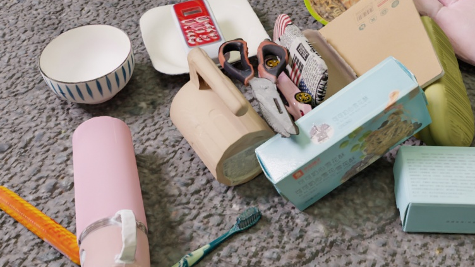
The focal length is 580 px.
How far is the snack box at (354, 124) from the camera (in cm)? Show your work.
Opposite edges: (272, 184), (418, 84)
Real span: about 18.2 cm
Apparent span = sqrt((418 - 272)^2 + (184 - 84)^2) = 177 px
Depth = focal length * real span / apparent span = 580 * 18.2 / 177 = 59.6 cm
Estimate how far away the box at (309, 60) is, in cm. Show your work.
Opposite edges: (275, 19), (336, 92)
Real span: about 11.8 cm
Apparent span = sqrt((336 - 275)^2 + (92 - 19)^2) = 95 px
Depth = focal length * real span / apparent span = 580 * 11.8 / 95 = 72.0 cm
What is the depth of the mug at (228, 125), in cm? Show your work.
Opposite edges: (193, 48), (245, 182)
Real span: about 15.6 cm
Apparent span = sqrt((245 - 193)^2 + (182 - 48)^2) = 144 px
Depth = focal length * real span / apparent span = 580 * 15.6 / 144 = 62.8 cm
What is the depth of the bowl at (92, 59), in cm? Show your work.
Opposite edges: (38, 64), (134, 64)
Real span: about 12.3 cm
Apparent span = 134 - 38 = 96 px
Depth = focal length * real span / apparent span = 580 * 12.3 / 96 = 74.3 cm
